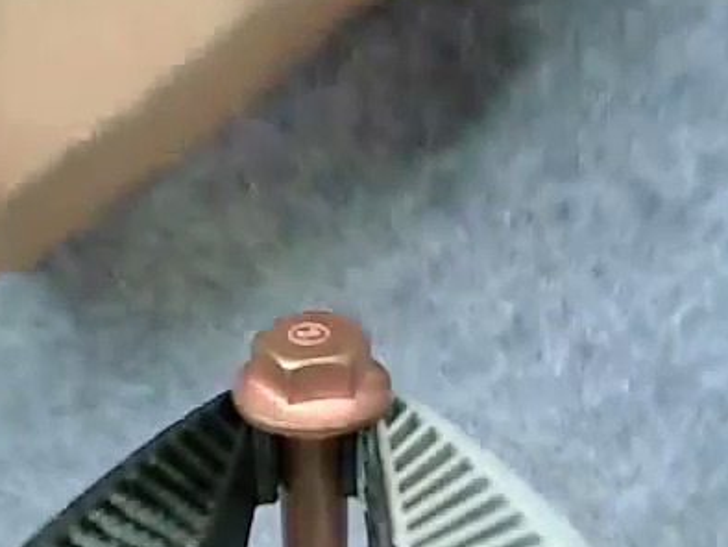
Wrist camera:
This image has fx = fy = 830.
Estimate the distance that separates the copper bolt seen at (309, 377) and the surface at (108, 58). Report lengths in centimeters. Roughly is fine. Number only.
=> 15
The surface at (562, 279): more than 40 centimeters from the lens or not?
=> nope
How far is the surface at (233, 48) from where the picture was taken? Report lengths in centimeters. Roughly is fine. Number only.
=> 17
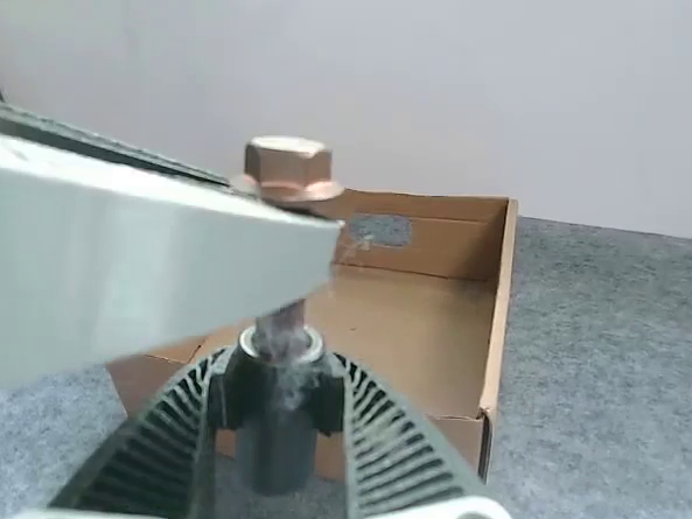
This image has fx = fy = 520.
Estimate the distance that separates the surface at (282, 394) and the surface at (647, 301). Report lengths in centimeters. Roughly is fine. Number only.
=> 32
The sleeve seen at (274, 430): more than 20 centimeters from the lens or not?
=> nope
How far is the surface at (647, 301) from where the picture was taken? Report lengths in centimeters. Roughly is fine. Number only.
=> 35
